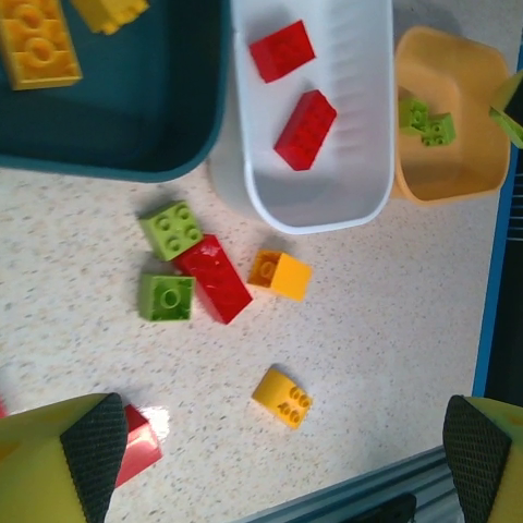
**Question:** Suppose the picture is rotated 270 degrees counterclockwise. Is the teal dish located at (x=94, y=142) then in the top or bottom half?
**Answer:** top

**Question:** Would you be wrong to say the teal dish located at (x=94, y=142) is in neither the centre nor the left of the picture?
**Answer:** yes

